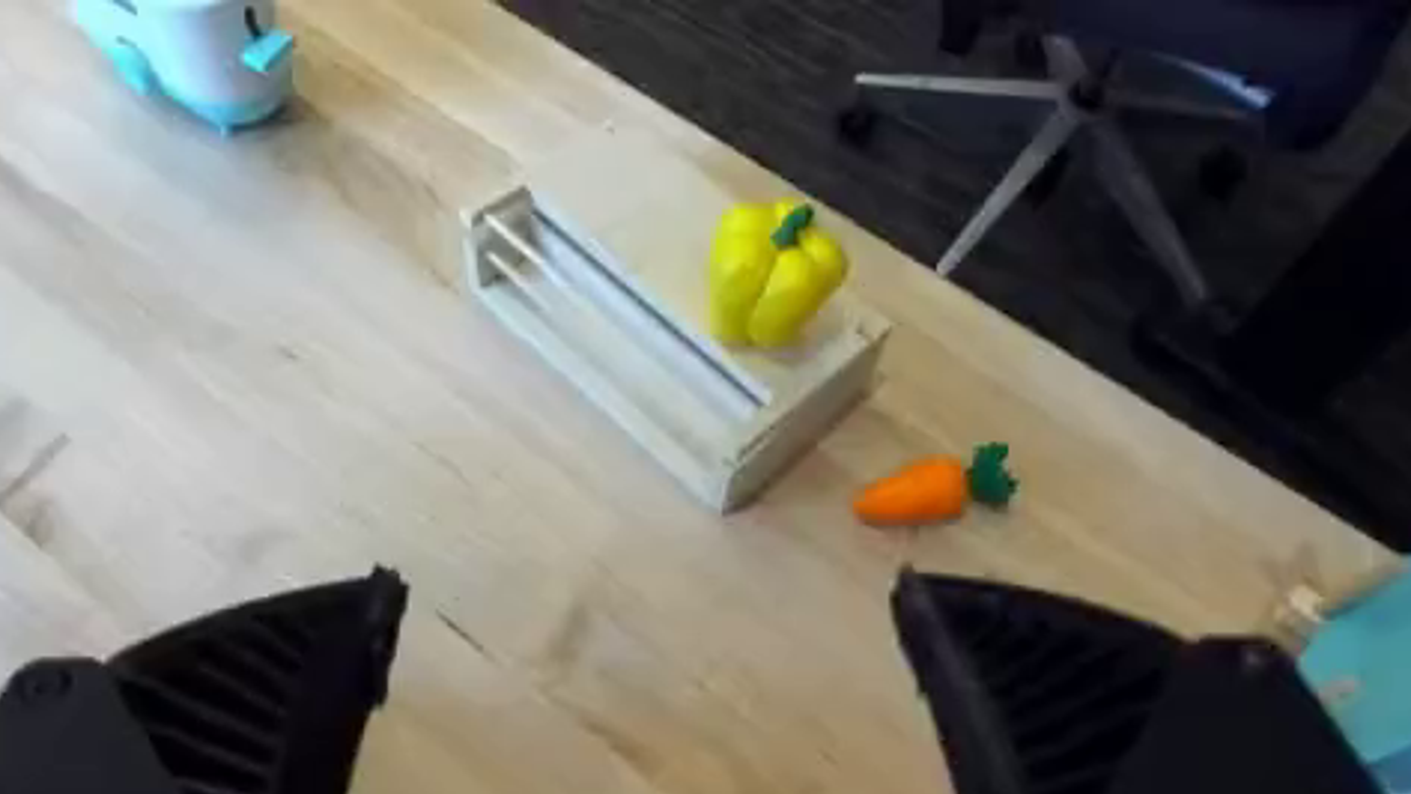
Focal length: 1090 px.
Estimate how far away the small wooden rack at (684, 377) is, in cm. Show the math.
Actual span ~ 19.4 cm
Edges: (525, 177), (822, 435)
Span in the image = sqrt((822 - 525)**2 + (435 - 177)**2) = 393 px
Depth = focal length * actual span / span in the image = 1090 * 19.4 / 393 = 53.8 cm
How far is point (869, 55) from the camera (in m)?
1.903
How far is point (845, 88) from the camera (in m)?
1.867
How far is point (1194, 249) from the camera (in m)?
1.715
